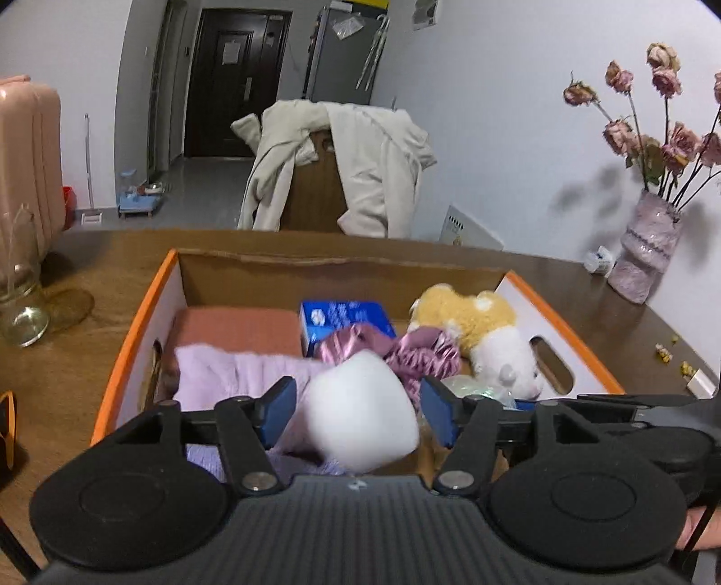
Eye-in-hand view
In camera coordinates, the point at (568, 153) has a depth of 31.5 inches.
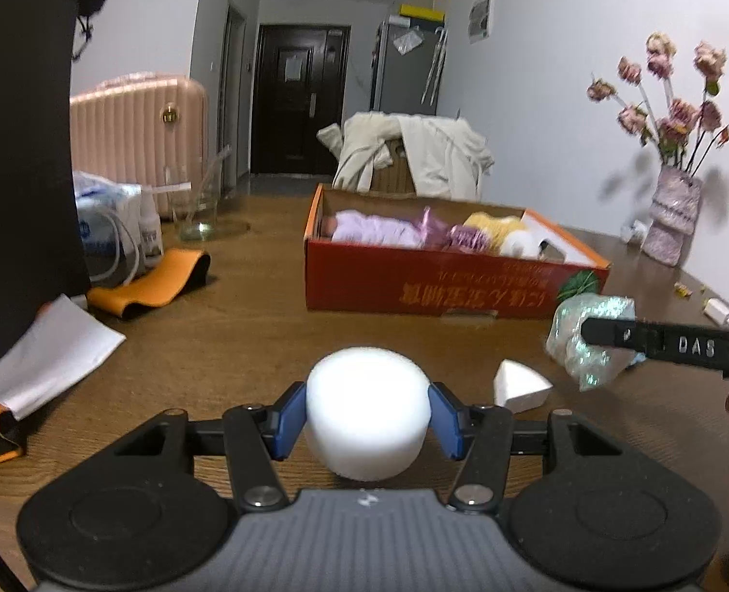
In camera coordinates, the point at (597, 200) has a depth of 40.2 inches.
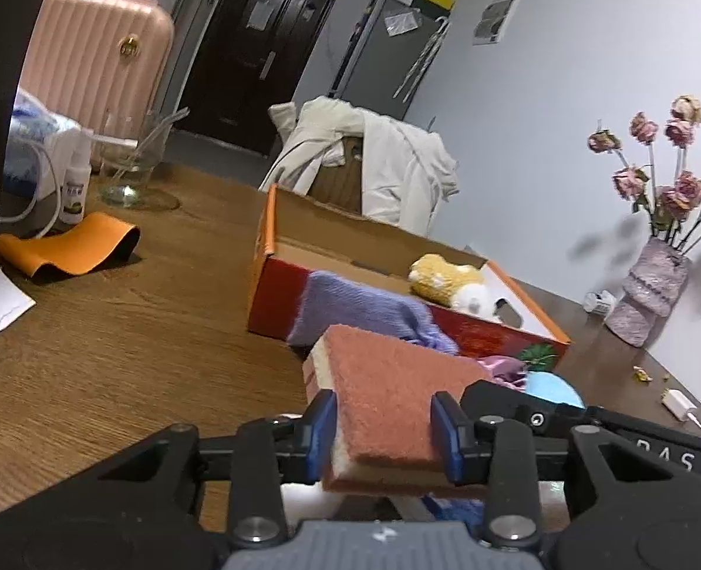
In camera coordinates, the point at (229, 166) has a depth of 147.4 inches.
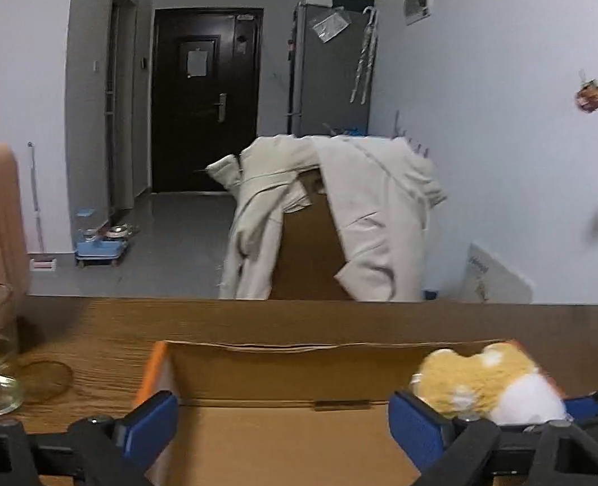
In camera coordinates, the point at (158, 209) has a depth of 151.5 inches.
